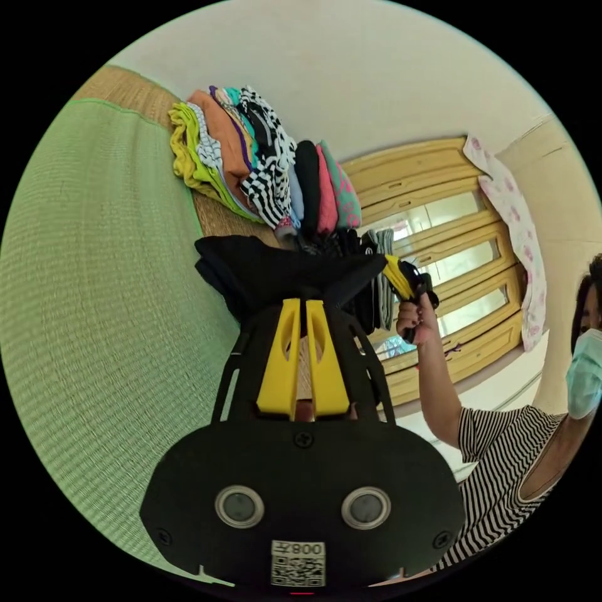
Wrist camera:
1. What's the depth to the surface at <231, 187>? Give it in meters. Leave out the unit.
0.296
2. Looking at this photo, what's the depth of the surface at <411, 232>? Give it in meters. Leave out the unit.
0.972
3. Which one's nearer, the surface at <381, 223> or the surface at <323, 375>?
surface at <323, 375>
